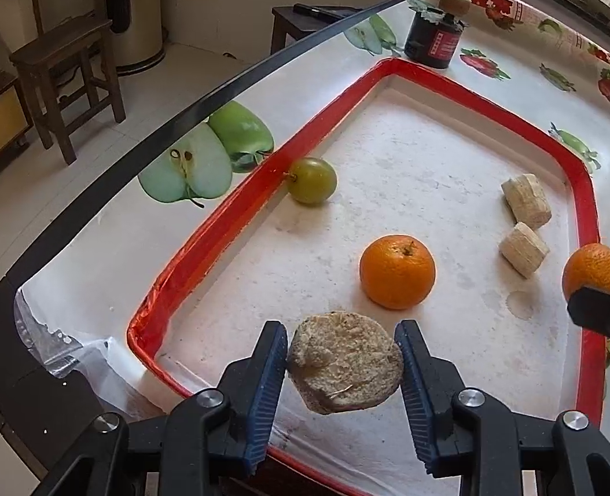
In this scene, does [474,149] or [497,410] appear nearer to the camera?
[497,410]

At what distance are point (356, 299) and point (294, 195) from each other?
0.213 ft

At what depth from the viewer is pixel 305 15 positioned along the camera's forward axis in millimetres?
1078

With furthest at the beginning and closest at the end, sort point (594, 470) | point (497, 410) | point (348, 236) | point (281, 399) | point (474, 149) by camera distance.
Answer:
point (474, 149) > point (348, 236) > point (281, 399) > point (497, 410) > point (594, 470)

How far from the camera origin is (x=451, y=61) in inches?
14.67

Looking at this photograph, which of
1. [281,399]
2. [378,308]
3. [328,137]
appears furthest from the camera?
[328,137]

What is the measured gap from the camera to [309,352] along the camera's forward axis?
0.343ft

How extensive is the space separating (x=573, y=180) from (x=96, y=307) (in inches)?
14.22

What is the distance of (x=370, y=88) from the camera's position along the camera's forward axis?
262 millimetres

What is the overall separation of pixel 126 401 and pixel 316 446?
0.258 feet

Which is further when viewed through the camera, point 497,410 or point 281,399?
point 281,399

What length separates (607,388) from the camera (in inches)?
6.10

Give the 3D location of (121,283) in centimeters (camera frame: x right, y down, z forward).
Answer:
(-8.7, 1.7, 15.3)

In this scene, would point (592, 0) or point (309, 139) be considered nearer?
point (309, 139)

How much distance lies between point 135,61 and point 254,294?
1.918 meters

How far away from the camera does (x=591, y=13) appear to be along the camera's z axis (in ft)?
2.527

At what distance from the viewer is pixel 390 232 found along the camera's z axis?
7.83 inches

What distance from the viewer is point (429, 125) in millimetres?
269

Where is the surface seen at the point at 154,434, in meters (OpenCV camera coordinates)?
(-0.037, 0.045, 0.072)

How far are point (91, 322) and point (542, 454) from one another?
0.562 feet

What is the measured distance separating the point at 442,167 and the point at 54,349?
25.7 cm

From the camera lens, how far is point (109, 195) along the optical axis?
175 mm

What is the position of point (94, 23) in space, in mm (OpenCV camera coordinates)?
(-838, -844, 994)
